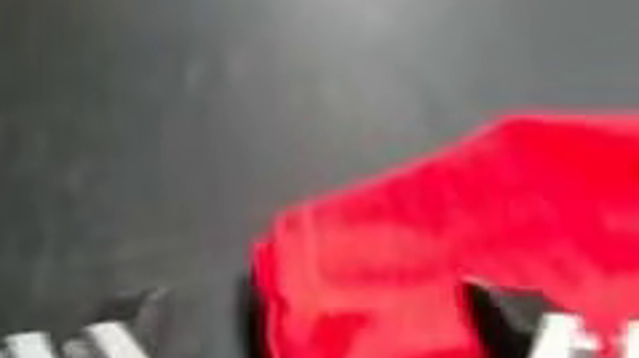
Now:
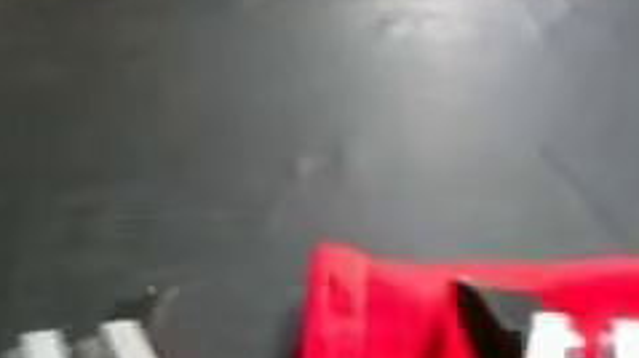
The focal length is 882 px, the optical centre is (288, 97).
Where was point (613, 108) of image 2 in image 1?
[439, 2]
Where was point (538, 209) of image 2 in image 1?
[374, 90]
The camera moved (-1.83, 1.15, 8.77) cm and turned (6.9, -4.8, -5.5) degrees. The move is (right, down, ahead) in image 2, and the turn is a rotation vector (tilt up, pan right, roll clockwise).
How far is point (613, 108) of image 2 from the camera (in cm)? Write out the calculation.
In image 1: (439, 2)
Lens distortion: small
With the camera's turn undone = (439, 2) rotated by (-6.9, 4.8, 5.5) degrees = (519, 126)
Shift in x = 519 − 613 = -94 px
Pixels from centre = 519 − 288 = 231 px
Depth = (focal length × move right − pixels from centre × move ahead) ÷ shift = (882 × (-1.83) − 231 × 8.77) ÷ (-94) = (-1614.06 − 2025.87) ÷ (-94) = -3639.93 ÷ (-94) = 38.7 cm
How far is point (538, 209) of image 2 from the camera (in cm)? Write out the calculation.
In image 1: (374, 90)
Lens distortion: small
With the camera's turn undone = (374, 90) rotated by (-6.9, 4.8, 5.5) degrees = (445, 209)
Shift in x = 445 − 538 = -93 px
Pixels from centre = 445 − 288 = 157 px
Depth = (focal length × move right − pixels from centre × move ahead) ÷ shift = (882 × (-1.83) − 157 × 8.77) ÷ (-93) = (-1614.06 − 1376.89) ÷ (-93) = -2990.95 ÷ (-93) = 32.2 cm
